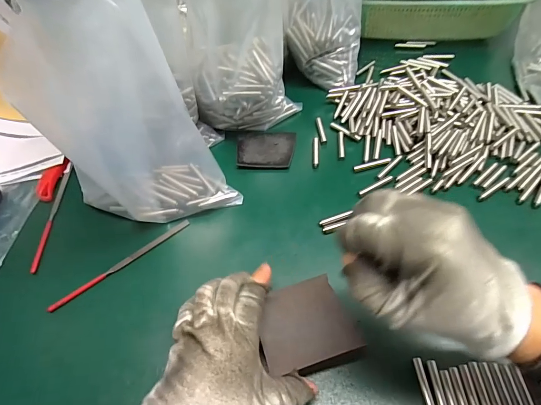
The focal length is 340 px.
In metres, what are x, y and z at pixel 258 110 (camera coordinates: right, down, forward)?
(-0.015, -0.118, 0.439)

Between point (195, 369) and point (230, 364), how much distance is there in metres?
0.025

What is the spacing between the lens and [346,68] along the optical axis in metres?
0.504

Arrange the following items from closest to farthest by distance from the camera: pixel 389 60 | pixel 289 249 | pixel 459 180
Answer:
pixel 289 249 < pixel 459 180 < pixel 389 60

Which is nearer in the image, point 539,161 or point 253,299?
point 253,299

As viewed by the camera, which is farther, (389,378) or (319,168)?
(319,168)

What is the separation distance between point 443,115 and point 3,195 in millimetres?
575

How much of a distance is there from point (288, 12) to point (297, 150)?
0.718 feet

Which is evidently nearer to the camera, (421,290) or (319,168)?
(421,290)

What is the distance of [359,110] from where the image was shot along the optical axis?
18.71 inches

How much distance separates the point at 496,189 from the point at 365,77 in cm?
26.4

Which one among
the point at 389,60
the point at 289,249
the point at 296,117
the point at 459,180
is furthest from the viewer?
the point at 389,60

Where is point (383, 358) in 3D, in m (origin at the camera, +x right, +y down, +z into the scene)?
(0.095, 0.132, 0.288)

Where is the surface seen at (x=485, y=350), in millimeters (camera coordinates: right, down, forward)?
(123, 84, 194)

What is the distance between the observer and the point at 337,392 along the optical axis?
276 mm

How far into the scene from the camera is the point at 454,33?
563mm

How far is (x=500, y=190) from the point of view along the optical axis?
38.8 centimetres

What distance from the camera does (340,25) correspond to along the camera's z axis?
1.534 feet

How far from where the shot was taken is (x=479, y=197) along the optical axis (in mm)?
385

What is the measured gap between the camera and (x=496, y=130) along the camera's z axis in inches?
17.28

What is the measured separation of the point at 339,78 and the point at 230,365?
1.381ft

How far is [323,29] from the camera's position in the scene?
0.466 metres

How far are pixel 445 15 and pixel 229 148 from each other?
1.362 ft
